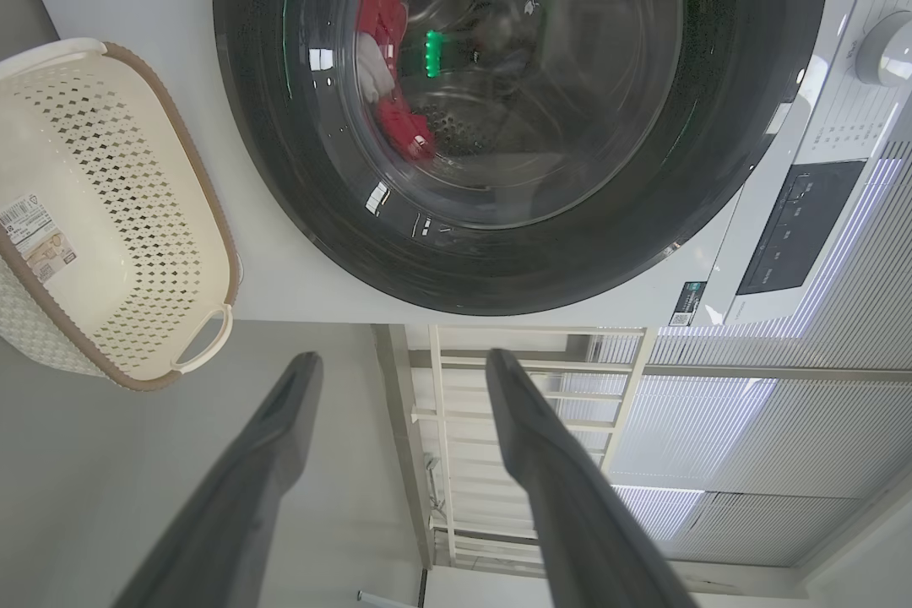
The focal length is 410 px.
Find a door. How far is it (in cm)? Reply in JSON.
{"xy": [706, 168], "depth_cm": 35.6}
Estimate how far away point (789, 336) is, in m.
1.315
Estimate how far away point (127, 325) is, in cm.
48.0
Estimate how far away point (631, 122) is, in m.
0.381
